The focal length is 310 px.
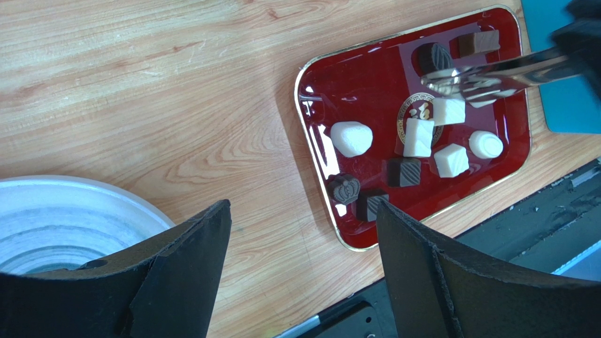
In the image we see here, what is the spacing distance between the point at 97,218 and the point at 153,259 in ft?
0.52

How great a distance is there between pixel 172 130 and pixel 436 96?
0.773ft

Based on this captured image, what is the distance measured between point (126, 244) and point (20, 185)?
0.225 ft

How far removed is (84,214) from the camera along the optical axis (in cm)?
19.8

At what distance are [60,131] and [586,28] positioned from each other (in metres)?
0.29

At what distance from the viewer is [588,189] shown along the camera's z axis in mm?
396

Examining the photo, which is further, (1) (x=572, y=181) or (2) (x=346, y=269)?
(1) (x=572, y=181)

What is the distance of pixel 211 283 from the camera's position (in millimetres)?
117

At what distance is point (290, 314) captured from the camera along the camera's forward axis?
0.903 ft

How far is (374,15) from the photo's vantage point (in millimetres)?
258

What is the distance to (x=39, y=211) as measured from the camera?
189 mm

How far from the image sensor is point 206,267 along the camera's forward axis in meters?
0.11

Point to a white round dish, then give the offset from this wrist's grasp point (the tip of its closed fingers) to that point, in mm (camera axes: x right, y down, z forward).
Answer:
(56, 218), offset (-159, 11, 44)

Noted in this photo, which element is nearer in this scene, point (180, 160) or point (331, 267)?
point (180, 160)

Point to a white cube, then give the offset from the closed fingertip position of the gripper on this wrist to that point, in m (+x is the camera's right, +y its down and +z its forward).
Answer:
(449,111), offset (0.133, -0.074, 0.129)

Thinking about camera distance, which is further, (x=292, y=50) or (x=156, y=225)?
(x=292, y=50)

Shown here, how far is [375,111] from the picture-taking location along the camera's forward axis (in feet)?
0.89

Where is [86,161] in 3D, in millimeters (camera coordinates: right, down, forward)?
(-147, -7, 203)

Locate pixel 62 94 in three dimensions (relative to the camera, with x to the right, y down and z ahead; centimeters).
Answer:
(-15.5, -5.0, 19.3)
